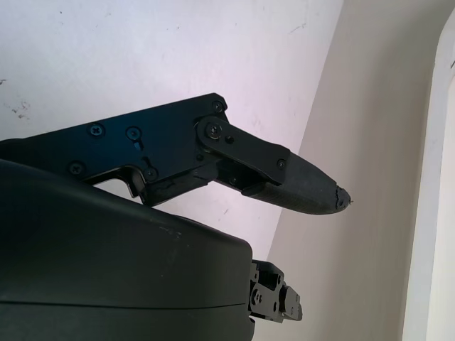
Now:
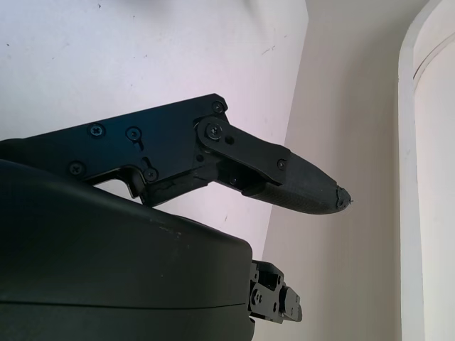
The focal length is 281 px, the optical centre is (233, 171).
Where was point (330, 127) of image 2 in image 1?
[355, 112]
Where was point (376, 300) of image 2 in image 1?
[382, 286]
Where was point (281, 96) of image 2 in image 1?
[308, 77]
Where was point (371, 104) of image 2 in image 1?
[401, 91]
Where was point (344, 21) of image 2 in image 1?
[383, 1]
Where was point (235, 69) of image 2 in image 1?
[262, 47]
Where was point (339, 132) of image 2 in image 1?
[364, 118]
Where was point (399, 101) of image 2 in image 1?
[432, 90]
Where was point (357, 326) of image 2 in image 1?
[360, 308]
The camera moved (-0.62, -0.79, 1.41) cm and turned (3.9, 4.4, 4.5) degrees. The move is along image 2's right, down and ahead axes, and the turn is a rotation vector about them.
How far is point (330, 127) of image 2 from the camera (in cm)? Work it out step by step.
In image 1: (355, 112)
Lens distortion: small
Corrected for the turn = (355, 112) rotated by (-3.9, -4.4, -4.5) degrees = (325, 125)
Shift in x = 325 - 330 = -5 px, too small to triangulate
Depth ≈ 66.4 cm
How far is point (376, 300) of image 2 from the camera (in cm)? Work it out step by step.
In image 1: (382, 286)
Lens distortion: small
Corrected for the turn = (382, 286) rotated by (-3.9, -4.4, -4.5) degrees = (368, 293)
Shift in x = 368 - 376 = -8 px, too small to triangulate
Depth ≈ 50.5 cm
